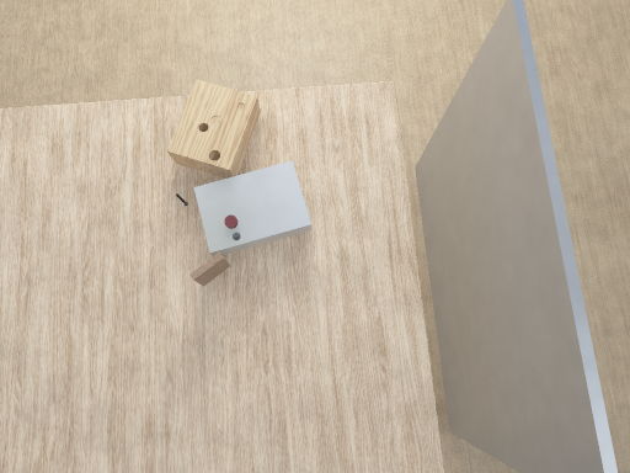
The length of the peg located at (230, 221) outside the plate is 1.1 cm.
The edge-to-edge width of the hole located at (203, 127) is 2.1 cm.
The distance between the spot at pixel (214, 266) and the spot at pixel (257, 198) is 16.9 cm.
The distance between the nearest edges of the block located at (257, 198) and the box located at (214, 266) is 1.4 cm.
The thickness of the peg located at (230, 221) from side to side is 2.7 cm.
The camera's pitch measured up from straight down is 13 degrees.
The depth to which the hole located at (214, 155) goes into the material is 2.7 cm.
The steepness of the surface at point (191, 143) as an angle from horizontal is 0 degrees.
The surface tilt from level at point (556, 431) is 90 degrees.
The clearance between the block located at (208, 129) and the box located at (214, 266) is 17.8 cm.
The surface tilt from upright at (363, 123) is 90 degrees.
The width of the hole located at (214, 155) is 2.4 cm.
